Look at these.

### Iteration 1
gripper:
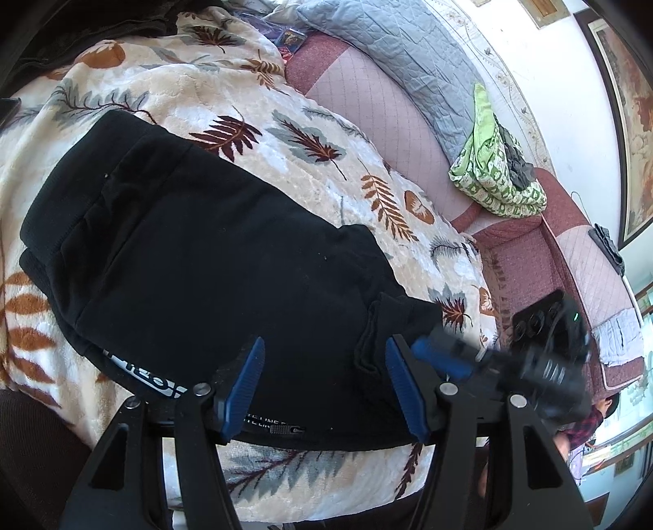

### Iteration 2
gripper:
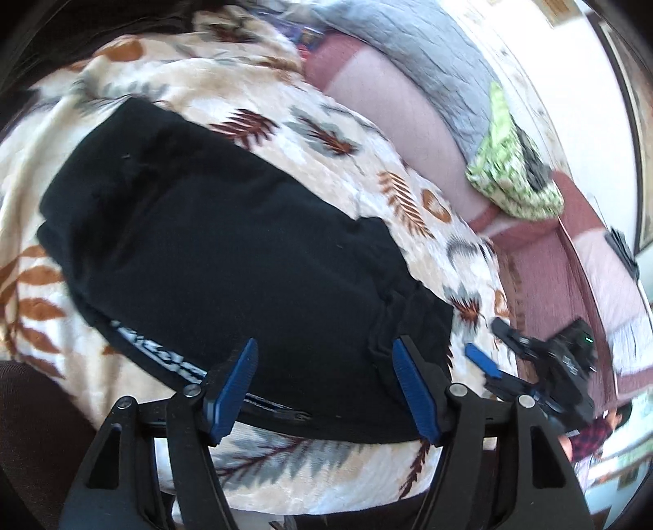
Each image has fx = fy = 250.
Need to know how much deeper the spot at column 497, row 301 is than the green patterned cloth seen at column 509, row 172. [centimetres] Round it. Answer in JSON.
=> {"result_cm": 10}
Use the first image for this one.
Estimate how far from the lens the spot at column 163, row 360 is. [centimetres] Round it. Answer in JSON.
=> {"result_cm": 11}
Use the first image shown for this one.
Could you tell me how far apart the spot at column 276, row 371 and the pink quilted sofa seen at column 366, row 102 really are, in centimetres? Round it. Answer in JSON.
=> {"result_cm": 63}
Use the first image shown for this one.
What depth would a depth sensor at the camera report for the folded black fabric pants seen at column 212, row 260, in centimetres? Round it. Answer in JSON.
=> {"result_cm": 15}
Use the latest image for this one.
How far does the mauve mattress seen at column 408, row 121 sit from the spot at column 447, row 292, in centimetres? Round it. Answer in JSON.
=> {"result_cm": 46}
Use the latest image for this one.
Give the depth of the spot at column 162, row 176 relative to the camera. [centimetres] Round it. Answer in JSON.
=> {"result_cm": 13}
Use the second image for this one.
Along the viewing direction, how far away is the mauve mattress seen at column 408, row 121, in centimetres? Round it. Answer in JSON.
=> {"result_cm": 55}
